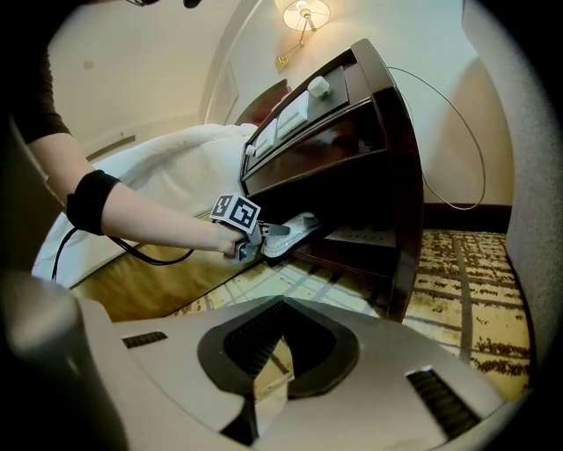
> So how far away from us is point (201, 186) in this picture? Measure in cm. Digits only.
43.1
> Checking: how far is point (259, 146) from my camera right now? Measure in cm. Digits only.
33.1
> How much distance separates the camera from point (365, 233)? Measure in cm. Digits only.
32.4
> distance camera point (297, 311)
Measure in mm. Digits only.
83
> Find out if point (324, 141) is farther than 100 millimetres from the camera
yep
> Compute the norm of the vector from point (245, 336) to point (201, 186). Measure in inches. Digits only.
19.9
